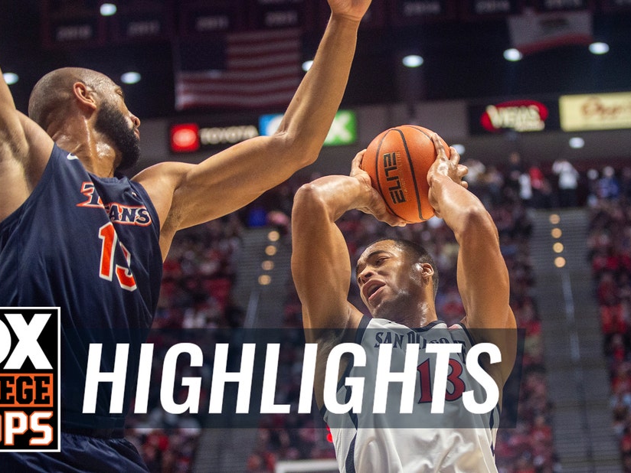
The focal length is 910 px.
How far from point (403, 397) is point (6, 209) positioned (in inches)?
65.3

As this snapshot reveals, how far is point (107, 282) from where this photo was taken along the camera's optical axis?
2.38 m

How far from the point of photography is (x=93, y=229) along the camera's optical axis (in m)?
2.41

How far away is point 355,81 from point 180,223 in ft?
60.6

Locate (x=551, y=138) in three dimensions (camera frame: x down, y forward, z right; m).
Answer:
(-2.35, 21.65, 5.64)

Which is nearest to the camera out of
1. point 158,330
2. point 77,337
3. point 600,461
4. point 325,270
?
point 77,337

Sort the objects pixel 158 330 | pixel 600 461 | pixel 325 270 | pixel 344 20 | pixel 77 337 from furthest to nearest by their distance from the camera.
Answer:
pixel 158 330, pixel 600 461, pixel 325 270, pixel 344 20, pixel 77 337

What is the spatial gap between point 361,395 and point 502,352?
1.85ft

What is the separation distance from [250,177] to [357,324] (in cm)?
90

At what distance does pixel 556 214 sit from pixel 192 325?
7.76m

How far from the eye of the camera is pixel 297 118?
2.81 metres

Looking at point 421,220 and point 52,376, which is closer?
point 52,376

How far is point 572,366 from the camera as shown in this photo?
13809 millimetres

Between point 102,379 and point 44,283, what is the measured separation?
0.93ft

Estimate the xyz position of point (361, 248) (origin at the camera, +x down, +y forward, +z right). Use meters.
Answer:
(0.21, 16.28, 0.82)

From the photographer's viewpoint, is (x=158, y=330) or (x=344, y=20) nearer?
(x=344, y=20)

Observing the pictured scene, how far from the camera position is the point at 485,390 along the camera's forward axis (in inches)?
134

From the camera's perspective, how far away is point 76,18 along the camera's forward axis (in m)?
12.8

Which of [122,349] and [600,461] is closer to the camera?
[122,349]

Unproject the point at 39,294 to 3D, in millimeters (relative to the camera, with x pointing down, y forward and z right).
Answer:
(145, 2274, -692)

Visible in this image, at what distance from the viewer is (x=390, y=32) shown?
1776 centimetres

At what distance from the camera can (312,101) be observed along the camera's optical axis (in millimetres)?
2771

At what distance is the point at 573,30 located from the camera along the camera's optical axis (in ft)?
45.7
